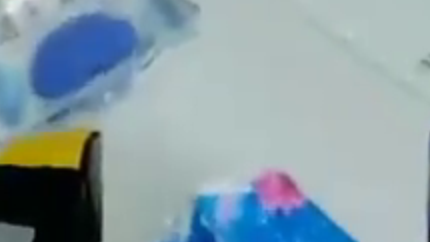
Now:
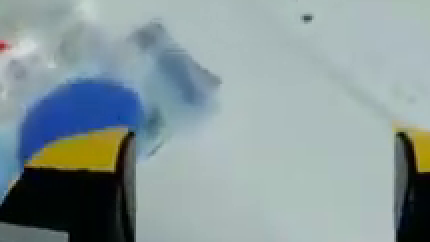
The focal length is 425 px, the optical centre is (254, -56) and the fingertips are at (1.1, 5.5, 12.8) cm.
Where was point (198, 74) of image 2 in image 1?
[182, 4]
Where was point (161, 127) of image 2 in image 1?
[152, 46]
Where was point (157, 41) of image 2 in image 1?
out of view
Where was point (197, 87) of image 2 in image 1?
[181, 14]
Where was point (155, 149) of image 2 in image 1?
[147, 63]
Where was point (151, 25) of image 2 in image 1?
out of view
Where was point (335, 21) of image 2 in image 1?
out of view
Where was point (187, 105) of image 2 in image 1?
[172, 28]
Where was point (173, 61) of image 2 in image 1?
out of view
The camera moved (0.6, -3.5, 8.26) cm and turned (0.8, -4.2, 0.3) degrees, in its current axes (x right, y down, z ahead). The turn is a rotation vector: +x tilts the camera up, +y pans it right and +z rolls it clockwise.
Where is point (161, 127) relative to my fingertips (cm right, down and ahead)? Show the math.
In image 1: (152, 46)
Lens distortion: too large to triangulate
Depth by eye ≈ 26.9 cm
Right of the camera ≈ -6.5 cm
Down from the camera ≈ 12.6 cm
From the fingertips = (right, down, depth) - fingertips = (-6.5, 12.6, 26.9) - (1.1, 5.5, 12.8) = (-7.6, 7.1, 14.1) cm
Would closing now pinch that exact spot? no
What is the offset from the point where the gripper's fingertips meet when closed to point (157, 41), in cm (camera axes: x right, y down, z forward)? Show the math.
In image 1: out of view, so can't triangulate
Depth by eye ≈ 32.9 cm
Right of the camera ≈ -7.9 cm
Down from the camera ≈ 7.8 cm
From the fingertips = (right, down, depth) - fingertips = (-7.9, 7.8, 32.9) - (1.1, 5.5, 12.8) = (-9.0, 2.3, 20.1) cm
Would closing now pinch that exact spot? no
